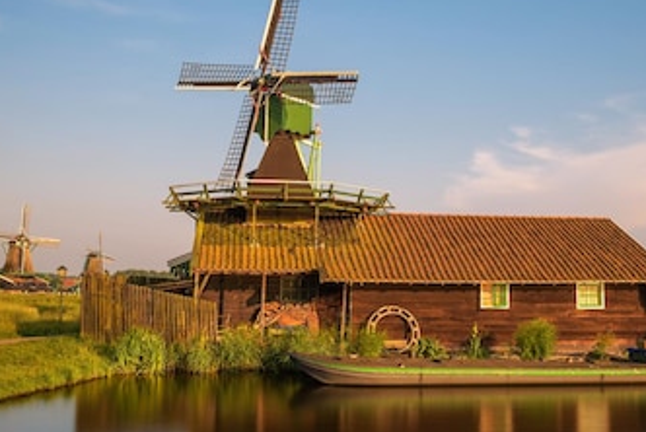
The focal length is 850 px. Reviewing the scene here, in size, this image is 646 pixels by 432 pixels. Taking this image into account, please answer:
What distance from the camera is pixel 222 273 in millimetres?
31380

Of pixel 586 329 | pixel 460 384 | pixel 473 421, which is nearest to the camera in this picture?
pixel 473 421

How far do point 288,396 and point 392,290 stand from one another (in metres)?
7.47

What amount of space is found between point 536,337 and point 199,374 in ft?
37.9

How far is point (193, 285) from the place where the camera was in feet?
106

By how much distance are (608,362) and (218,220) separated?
14.8m

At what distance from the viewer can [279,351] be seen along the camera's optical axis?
3010cm

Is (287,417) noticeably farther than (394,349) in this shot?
No

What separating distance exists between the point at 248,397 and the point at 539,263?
41.7ft

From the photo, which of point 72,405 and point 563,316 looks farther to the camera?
point 563,316

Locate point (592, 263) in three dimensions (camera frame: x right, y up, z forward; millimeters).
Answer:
(10132, -1812, 31653)

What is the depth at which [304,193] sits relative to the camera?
105 feet

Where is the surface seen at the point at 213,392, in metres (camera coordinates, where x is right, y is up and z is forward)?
(-3.20, -5.16, 25.65)

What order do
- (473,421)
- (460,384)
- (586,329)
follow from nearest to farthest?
(473,421)
(460,384)
(586,329)

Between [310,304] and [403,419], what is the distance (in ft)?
35.2

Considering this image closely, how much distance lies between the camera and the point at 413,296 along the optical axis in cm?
3099

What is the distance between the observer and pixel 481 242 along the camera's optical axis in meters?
32.9

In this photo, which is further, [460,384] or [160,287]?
[160,287]

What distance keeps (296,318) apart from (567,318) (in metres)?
9.93

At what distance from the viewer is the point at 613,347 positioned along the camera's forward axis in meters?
31.4

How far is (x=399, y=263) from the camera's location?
3112 cm

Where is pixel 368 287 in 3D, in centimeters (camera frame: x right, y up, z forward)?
(167, -257, 3094)

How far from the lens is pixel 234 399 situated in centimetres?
2412
